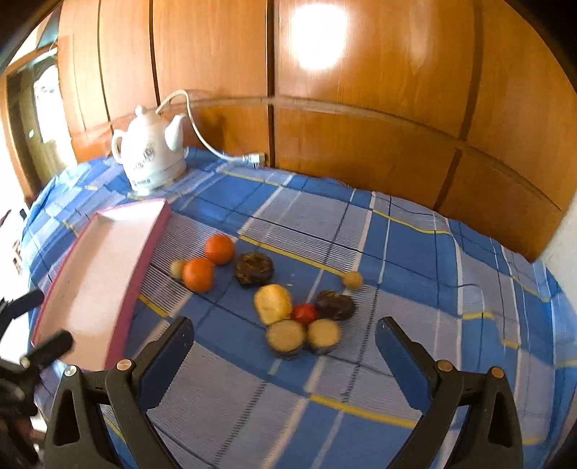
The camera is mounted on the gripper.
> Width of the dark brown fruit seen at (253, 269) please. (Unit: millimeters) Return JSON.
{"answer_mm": 47}
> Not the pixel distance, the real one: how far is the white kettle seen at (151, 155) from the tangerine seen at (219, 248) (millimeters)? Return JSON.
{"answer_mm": 291}
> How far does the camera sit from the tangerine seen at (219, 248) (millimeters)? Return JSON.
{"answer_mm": 270}
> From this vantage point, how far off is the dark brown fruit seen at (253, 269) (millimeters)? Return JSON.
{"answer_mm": 260}
